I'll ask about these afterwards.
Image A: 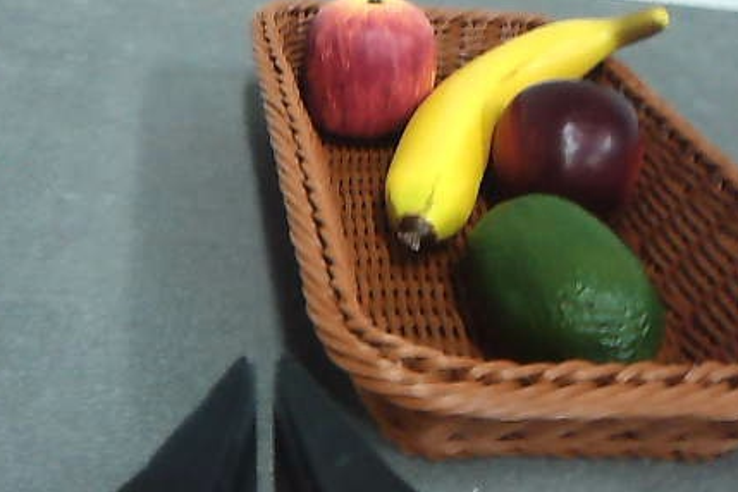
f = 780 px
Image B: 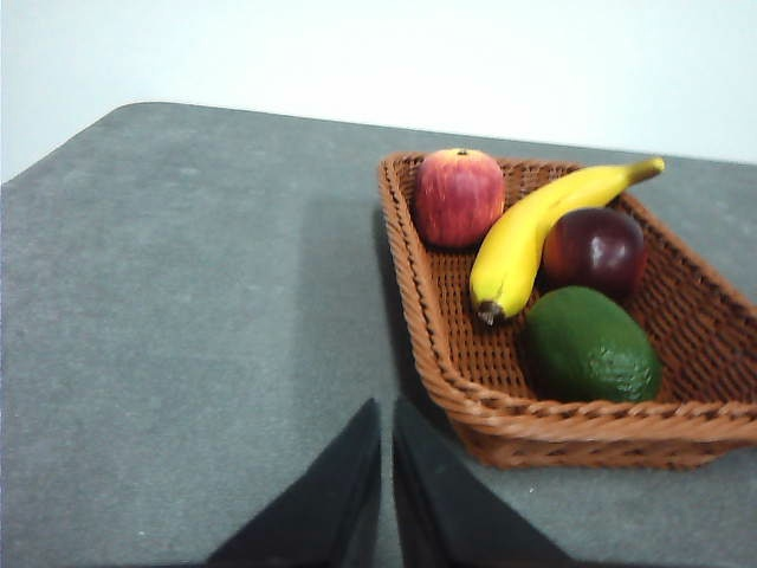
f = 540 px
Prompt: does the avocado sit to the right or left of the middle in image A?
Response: Right.

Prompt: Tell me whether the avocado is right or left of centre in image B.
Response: Right.

